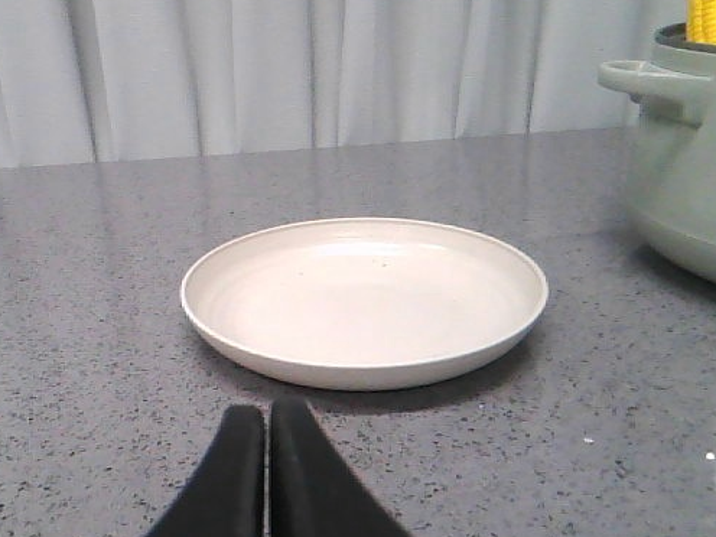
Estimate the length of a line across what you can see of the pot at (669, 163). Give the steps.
Real size: about 14.6 cm
Edges: (669, 26), (669, 259)
Size in pixels = 259 - 26 = 233 px
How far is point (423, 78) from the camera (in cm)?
79.7
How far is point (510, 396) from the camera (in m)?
0.33
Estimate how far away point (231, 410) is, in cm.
11.3
